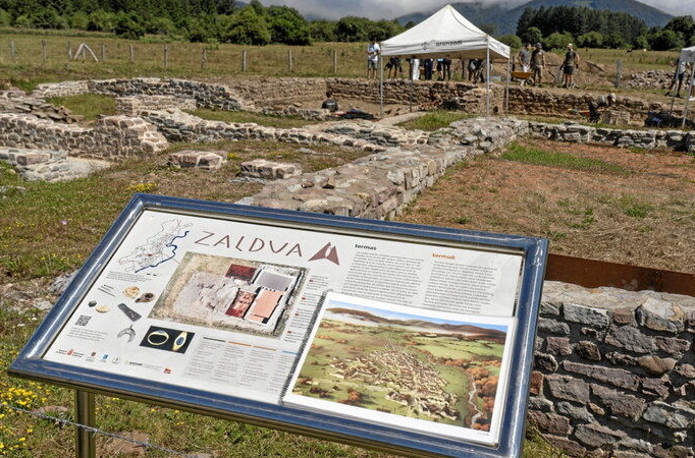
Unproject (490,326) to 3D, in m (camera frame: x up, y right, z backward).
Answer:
(-0.35, 0.52, -2.22)

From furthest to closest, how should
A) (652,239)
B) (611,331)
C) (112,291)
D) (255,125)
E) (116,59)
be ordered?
1. (116,59)
2. (255,125)
3. (652,239)
4. (611,331)
5. (112,291)

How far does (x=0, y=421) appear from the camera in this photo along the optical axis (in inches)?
144

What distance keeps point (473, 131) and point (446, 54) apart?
6772 mm

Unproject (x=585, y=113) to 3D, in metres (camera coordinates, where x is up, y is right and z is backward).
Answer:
(3.93, 8.09, -20.81)

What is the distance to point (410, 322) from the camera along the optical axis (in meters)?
2.29

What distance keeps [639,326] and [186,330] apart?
2604 millimetres

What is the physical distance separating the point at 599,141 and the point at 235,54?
2421 centimetres

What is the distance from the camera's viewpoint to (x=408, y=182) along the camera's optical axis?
8.72m

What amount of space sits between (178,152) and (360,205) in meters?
6.43

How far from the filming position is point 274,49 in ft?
130

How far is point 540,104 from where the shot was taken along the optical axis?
22087 mm

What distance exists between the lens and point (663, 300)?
3.62m

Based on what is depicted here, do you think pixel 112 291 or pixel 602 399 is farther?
pixel 602 399

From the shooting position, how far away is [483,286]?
92.1 inches

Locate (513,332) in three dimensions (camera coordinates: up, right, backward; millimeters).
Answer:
(-372, 596, -2194)

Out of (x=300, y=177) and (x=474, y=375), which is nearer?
(x=474, y=375)

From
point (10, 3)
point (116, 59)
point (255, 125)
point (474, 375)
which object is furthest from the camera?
point (10, 3)

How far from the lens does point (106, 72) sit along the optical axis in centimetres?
2620

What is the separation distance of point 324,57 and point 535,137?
2154 centimetres

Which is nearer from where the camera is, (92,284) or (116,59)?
(92,284)

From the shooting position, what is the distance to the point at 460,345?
7.19 ft

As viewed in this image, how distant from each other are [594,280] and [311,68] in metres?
28.5
